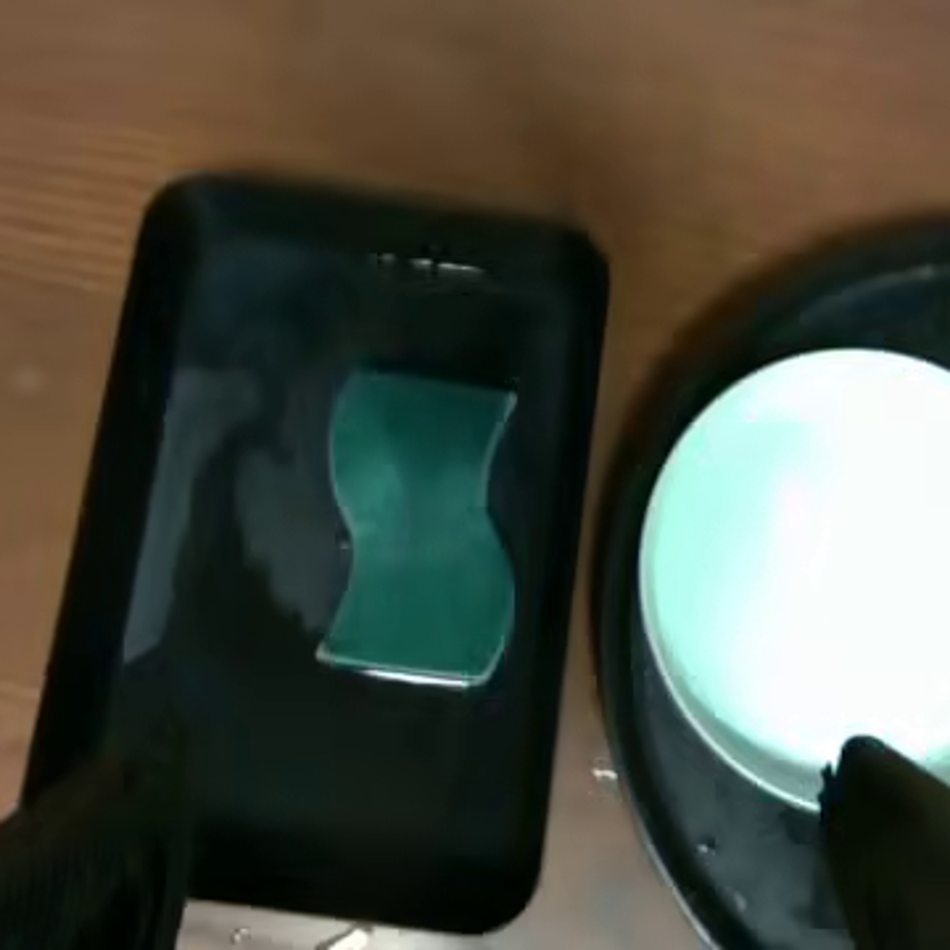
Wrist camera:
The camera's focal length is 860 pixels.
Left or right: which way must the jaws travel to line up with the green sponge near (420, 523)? left
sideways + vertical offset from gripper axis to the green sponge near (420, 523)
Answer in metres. left: 0.035 metres, down: 0.091 metres
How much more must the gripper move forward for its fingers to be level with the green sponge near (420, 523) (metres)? 0.223 metres
